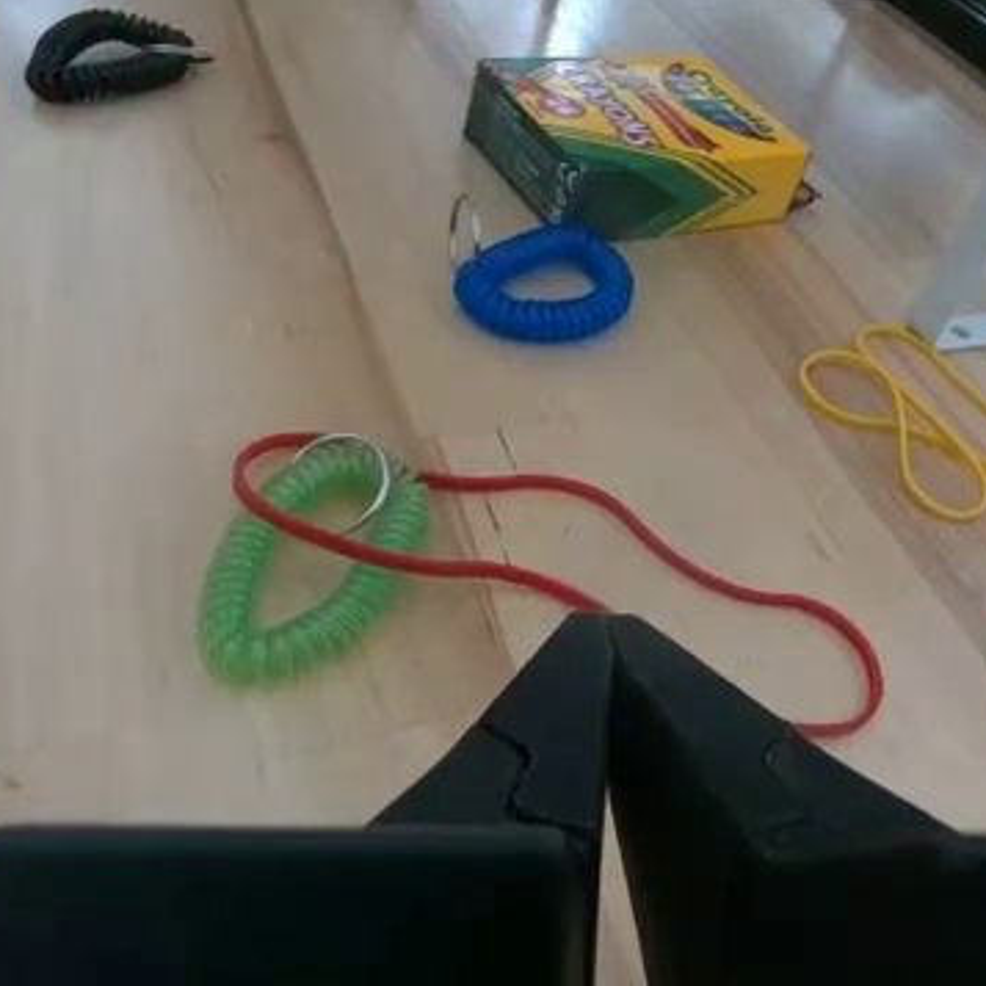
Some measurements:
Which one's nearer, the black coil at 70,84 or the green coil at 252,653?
green coil
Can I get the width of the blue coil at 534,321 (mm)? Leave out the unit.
53
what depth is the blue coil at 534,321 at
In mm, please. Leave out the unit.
246
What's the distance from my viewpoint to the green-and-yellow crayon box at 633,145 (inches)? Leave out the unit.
11.0
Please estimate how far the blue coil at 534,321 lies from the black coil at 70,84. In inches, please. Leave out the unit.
6.6
